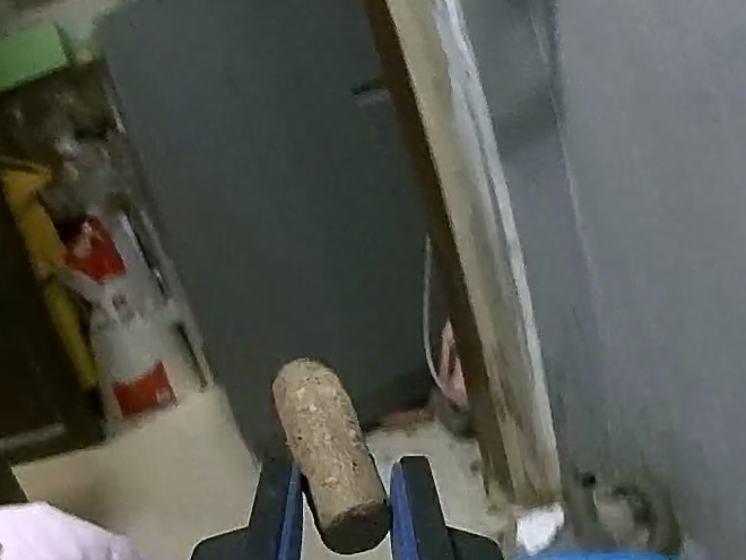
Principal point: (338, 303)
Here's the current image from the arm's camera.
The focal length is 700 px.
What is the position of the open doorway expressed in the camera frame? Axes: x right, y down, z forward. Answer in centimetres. [-66.5, -47.5, 163.7]
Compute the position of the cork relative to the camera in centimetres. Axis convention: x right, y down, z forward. [-0.1, 2.8, 12.0]
